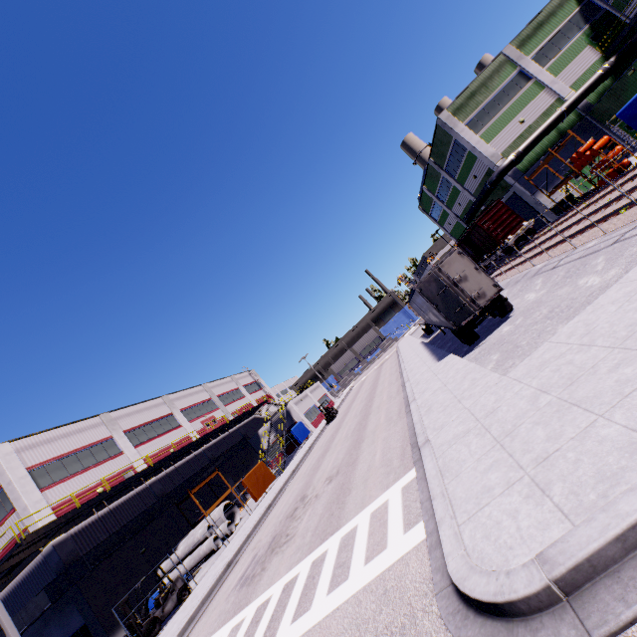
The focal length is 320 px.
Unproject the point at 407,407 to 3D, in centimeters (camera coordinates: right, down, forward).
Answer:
(391, 391, 1398)

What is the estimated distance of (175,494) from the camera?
27.4 meters

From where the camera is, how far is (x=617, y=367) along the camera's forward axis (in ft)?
16.1

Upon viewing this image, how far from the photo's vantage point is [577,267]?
12.3m

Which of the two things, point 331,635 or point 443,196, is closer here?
point 331,635

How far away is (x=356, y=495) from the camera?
997cm

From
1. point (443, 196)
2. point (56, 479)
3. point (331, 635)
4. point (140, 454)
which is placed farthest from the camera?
point (443, 196)

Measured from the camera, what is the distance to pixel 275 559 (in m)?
10.9

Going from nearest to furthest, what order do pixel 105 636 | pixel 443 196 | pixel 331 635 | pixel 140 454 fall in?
pixel 331 635
pixel 105 636
pixel 140 454
pixel 443 196

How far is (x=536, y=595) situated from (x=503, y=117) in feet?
126

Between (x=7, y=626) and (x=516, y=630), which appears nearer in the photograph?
(x=516, y=630)

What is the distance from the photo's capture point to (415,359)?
75.6 ft

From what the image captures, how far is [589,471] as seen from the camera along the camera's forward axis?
12.2 ft

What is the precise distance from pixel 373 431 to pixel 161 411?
28464 millimetres

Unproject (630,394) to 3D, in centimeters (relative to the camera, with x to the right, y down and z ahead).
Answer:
(415, 101, 423)

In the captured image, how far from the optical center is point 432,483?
628cm

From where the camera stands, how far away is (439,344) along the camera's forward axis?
23.7 m

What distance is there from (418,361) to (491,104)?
27600mm

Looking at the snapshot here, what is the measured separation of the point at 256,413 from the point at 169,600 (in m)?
34.3

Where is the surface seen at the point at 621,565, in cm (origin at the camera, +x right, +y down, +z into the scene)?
(275, 225, 289)

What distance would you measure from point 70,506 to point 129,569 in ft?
19.9

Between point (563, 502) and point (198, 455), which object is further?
point (198, 455)

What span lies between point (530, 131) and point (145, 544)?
158 feet
